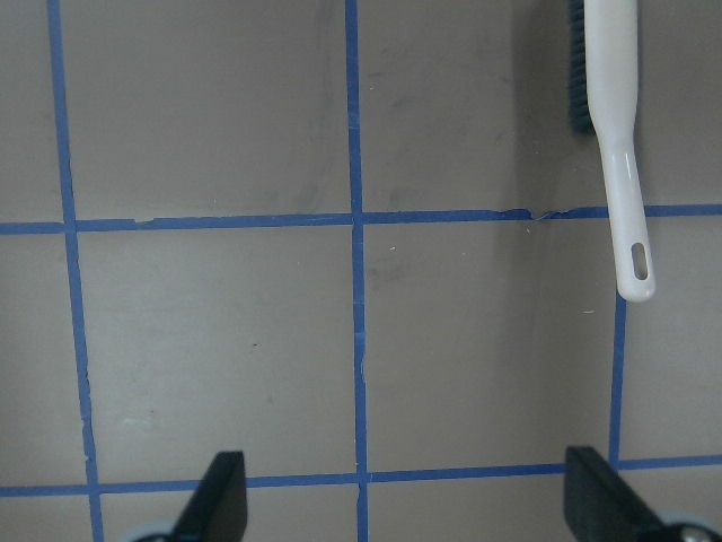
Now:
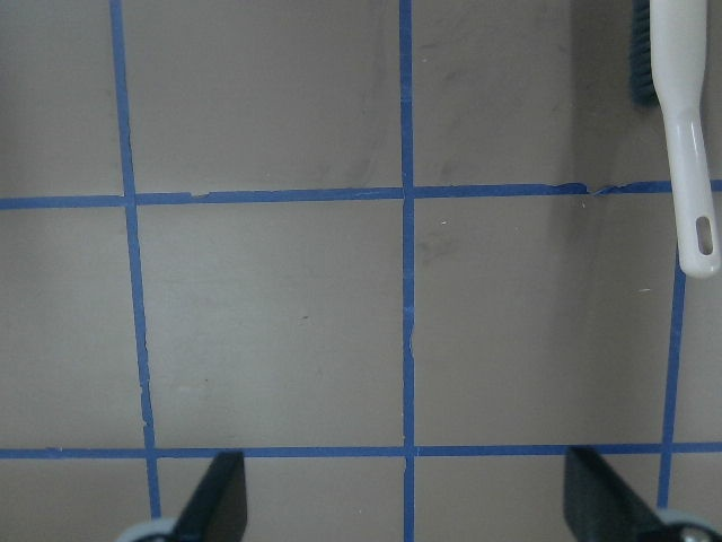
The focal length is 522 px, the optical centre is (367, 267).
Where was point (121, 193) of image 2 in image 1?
[60, 220]
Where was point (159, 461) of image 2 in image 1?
[102, 497]
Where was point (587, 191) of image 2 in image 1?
[531, 217]
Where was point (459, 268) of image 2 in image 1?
[409, 292]
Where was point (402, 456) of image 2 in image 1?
[355, 483]
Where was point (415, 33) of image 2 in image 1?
[362, 61]
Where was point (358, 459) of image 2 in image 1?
[310, 487]
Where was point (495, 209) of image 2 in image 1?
[443, 234]
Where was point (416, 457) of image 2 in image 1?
[370, 484]
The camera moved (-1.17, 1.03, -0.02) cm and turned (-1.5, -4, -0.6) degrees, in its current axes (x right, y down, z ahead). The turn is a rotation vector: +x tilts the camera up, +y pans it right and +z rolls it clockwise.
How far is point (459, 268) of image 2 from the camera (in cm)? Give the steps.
Same point in image 1: (409, 292)
Lens distortion: small
Without the rotation = (409, 292) rotated by (1.5, 4, 0.6) degrees = (446, 279)
Shift in x = 446 - 459 = -13 px
Pixels from centre = 446 - 367 = 79 px
Depth = (focal length × move right - pixels from centre × move ahead) / shift = (522 × (-1.17) - 79 × (-0.02)) / (-13) = (-610.74 - (-1.58)) / (-13) = -609.16 / (-13) = 46.9 cm
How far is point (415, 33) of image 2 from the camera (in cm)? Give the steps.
Same point in image 1: (362, 61)
Lens distortion: small
Without the rotation = (362, 61) rotated by (1.5, 4, 0.6) degrees = (401, 45)
Shift in x = 401 - 415 = -14 px
Pixels from centre = 401 - 367 = 34 px
Depth = (focal length × move right - pixels from centre × move ahead) / shift = (522 × (-1.17) - 34 × (-0.02)) / (-14) = (-610.74 - (-0.68)) / (-14) = -610.06 / (-14) = 43.6 cm
